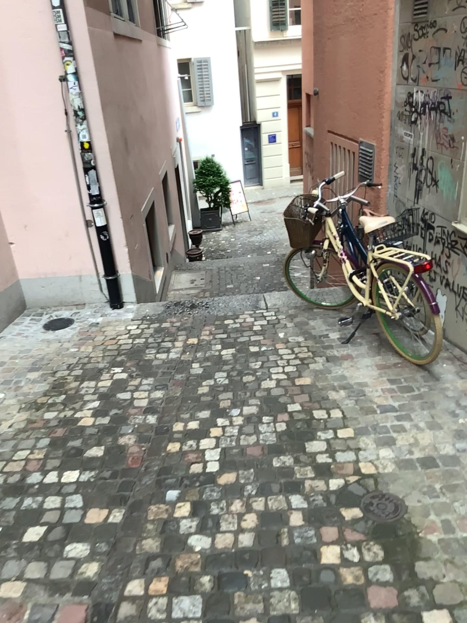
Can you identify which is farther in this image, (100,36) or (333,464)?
(100,36)

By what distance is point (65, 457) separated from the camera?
2.72 metres

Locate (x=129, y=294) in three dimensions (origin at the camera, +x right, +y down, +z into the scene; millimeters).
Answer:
(-996, -98, 4961)

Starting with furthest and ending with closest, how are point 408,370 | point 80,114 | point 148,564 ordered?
point 80,114, point 408,370, point 148,564

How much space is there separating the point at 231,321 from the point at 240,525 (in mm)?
2417

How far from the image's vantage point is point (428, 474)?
2.34m

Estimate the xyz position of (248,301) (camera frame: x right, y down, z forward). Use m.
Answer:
(0.15, -0.03, 4.90)

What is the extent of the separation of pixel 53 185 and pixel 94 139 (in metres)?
0.58

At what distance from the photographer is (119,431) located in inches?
116

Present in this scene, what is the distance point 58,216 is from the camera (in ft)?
15.3

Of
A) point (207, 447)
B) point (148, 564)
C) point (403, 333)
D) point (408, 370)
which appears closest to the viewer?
point (148, 564)

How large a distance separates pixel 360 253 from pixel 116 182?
2252mm

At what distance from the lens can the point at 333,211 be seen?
4.18 meters

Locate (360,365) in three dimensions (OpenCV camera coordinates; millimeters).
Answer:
(855, 404, 3457)

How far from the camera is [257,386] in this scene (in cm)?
330

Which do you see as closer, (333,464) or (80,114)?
(333,464)

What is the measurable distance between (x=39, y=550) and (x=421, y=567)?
151 cm

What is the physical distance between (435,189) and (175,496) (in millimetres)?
2721

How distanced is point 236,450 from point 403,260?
6.11ft

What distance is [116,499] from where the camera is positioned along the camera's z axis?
2.40 metres

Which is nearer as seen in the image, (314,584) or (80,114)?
(314,584)

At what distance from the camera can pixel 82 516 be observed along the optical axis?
2303 millimetres

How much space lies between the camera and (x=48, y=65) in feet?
13.6
